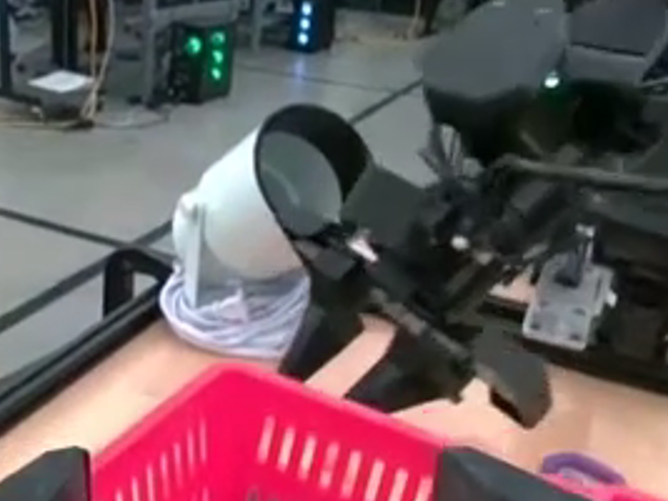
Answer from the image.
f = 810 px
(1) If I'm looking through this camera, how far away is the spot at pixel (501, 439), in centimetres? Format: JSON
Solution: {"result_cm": 58.6}
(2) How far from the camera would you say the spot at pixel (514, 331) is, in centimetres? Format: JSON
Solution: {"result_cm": 71.3}
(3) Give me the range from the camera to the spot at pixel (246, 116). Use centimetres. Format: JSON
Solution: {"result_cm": 485.7}
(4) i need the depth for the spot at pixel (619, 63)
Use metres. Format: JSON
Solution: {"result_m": 0.464}
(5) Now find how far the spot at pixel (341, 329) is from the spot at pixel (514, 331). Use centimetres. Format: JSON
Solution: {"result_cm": 27.9}
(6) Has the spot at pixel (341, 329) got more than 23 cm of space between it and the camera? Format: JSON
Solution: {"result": true}
